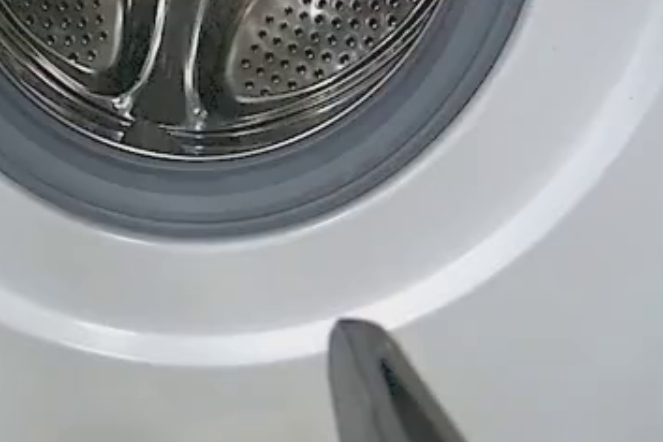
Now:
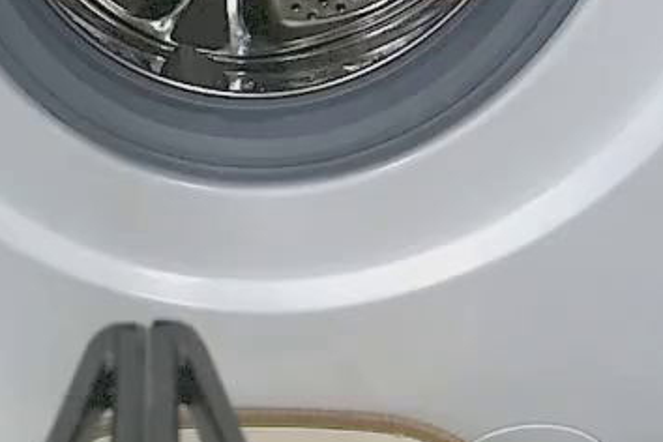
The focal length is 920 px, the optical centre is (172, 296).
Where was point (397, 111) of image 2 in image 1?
[333, 167]
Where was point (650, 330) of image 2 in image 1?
[588, 380]
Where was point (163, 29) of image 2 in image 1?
[123, 105]
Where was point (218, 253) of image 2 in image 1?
[165, 309]
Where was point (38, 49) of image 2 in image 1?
out of view
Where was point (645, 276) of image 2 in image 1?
[578, 325]
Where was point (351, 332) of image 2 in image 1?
[297, 386]
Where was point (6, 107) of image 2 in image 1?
out of view
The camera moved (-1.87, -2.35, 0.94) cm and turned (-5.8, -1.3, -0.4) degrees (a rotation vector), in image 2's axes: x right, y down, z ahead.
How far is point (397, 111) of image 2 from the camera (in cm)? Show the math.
Match in image 1: (333, 167)
Lens distortion: small
Without the rotation = (333, 167) rotated by (5.8, 1.3, 0.4) degrees = (359, 71)
Shift in y = 71 - 111 = -40 px
Pixels from centre = 71 - 296 = -225 px
Depth = (focal length * move down - pixels from centre * move ahead) / shift = (920 * (-2.35) - (-225) * 0.94) / (-40) = (-2162 - (-211.5)) / (-40) = -1950.5 / (-40) = 48.8 cm
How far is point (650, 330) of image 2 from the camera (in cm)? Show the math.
Match in image 1: (588, 380)
Lens distortion: small
Without the rotation = (588, 380) rotated by (5.8, 1.3, 0.4) degrees = (611, 290)
Shift in y = 290 - 330 = -40 px
Pixels from centre = 290 - 296 = -6 px
Depth = (focal length * move down - pixels from centre * move ahead) / shift = (920 * (-2.35) - (-6) * 0.94) / (-40) = (-2162 - (-5.64)) / (-40) = -2156.36 / (-40) = 53.9 cm
